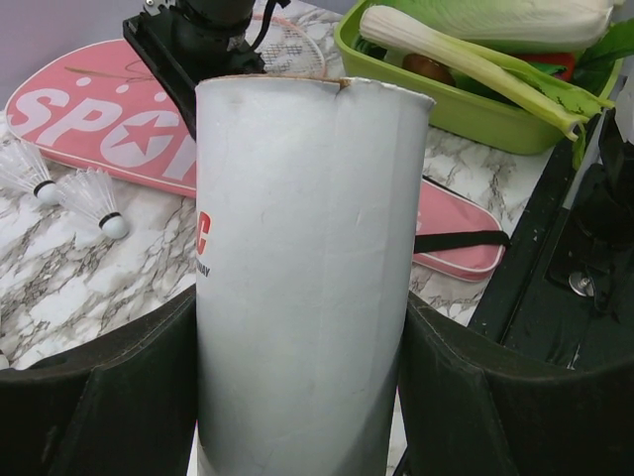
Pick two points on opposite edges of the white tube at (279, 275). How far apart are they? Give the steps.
Actual size ≈ 5.6 cm
Opposite edges: (197, 275), (409, 275)
Size in pixels = 409 - 197 = 212 px
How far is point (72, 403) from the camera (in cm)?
6.4
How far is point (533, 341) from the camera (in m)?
0.38
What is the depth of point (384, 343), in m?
0.10
